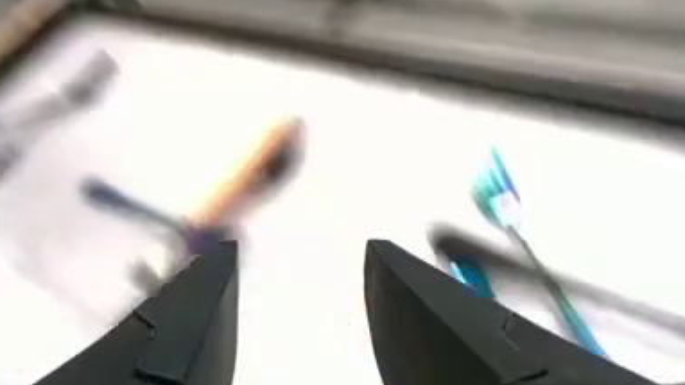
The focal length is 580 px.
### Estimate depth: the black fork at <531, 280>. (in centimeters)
32.4 cm

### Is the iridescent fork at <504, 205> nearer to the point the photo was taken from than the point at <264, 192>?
yes

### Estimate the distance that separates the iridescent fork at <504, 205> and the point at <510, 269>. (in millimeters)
45 mm

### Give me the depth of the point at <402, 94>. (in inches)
17.7 in

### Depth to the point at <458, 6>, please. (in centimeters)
202.1 cm

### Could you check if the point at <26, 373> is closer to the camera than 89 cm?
yes

